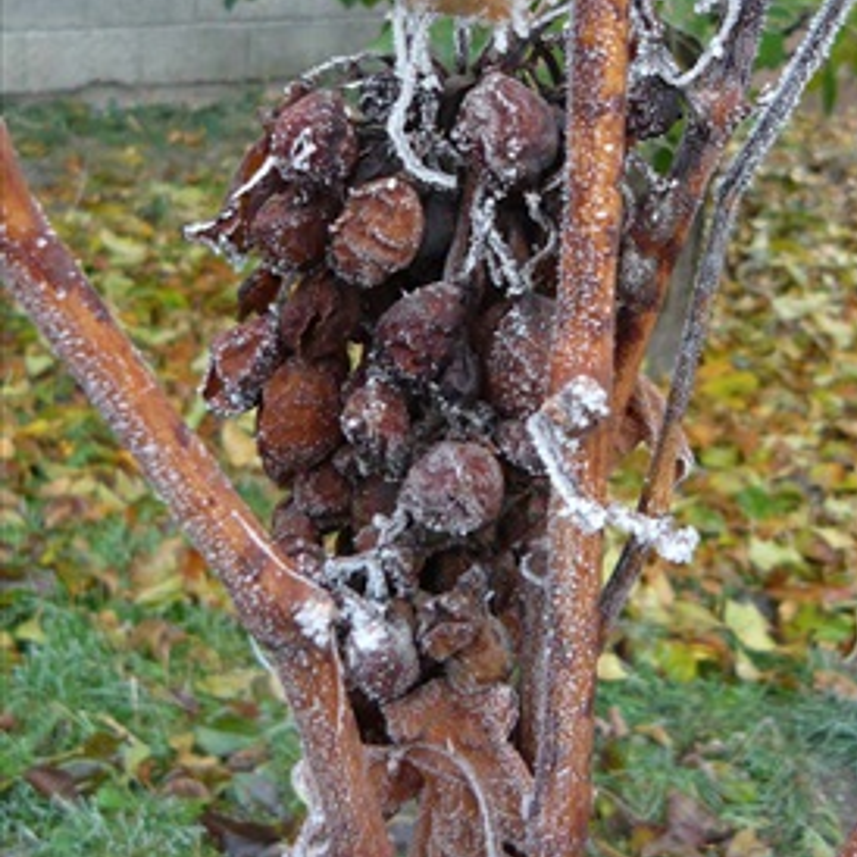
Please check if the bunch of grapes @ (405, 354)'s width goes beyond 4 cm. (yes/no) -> yes
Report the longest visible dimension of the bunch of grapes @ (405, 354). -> 12.7 cm
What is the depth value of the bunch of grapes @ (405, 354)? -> 47.2 cm
